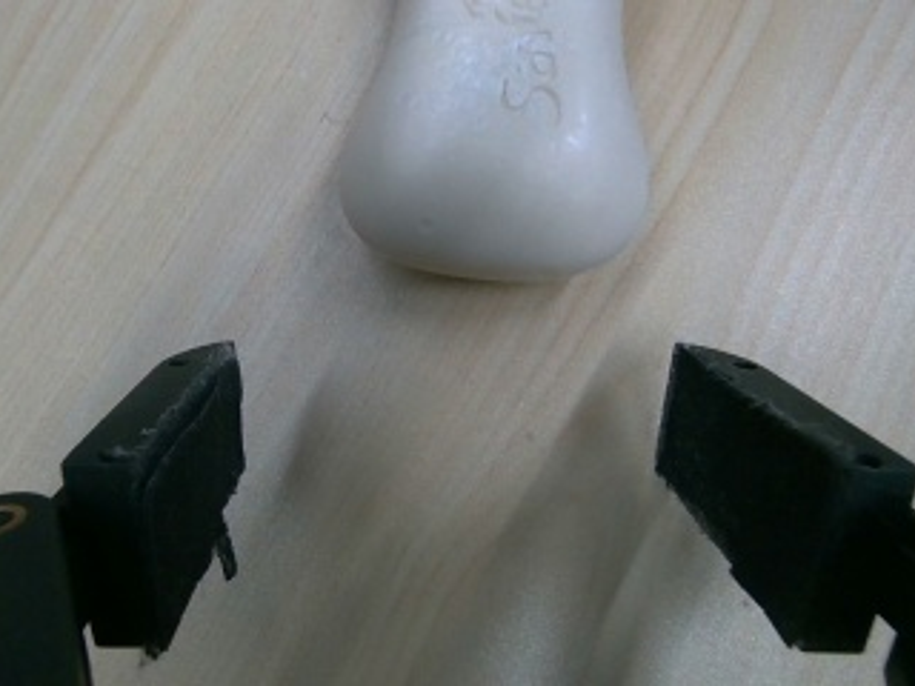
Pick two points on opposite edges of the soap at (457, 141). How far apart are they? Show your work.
Real span: about 4.8 cm
Edges: (347, 141), (641, 141)
Span in the image = 641 - 347 = 294 px
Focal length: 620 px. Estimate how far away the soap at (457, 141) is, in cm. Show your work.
Depth = focal length * real span / span in the image = 620 * 4.8 / 294 = 10.1 cm
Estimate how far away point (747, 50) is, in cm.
12.6
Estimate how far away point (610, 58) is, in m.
0.099
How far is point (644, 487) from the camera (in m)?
0.115
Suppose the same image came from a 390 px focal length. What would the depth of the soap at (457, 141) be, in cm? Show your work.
Depth = focal length * real span / span in the image = 390 * 4.8 / 294 = 6.4 cm
